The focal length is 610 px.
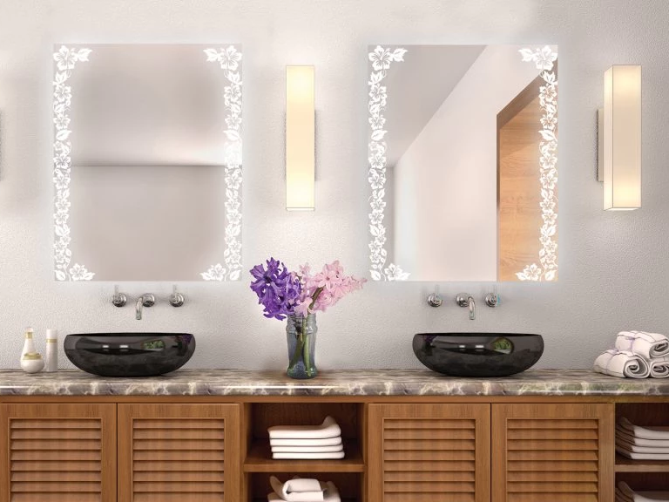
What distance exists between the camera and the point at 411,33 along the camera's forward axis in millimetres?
2664

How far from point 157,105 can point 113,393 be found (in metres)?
1.24

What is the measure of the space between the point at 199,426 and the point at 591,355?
167 centimetres

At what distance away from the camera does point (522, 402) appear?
2.14m

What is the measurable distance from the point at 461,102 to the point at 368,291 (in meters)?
0.91

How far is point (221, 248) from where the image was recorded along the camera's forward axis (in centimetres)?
259

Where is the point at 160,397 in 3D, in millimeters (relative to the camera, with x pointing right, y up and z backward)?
(-607, -512, -2094)

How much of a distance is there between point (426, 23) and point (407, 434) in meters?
1.72

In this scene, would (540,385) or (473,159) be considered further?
(473,159)

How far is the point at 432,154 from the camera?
8.63 feet

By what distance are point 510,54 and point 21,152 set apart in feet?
7.08

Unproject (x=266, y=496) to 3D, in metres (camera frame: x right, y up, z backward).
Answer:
(-0.28, -1.02, -2.51)

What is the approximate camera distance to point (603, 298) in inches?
105

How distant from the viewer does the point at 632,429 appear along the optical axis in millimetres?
2296

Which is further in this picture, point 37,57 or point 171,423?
point 37,57

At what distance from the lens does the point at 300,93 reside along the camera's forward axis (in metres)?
2.53

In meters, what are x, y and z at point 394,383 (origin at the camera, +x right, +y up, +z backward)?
(0.21, -0.47, -2.14)

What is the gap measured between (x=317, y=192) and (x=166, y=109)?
742 mm

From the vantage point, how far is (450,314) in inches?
104

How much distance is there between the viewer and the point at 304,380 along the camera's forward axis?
2208 millimetres

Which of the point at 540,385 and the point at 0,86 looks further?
the point at 0,86
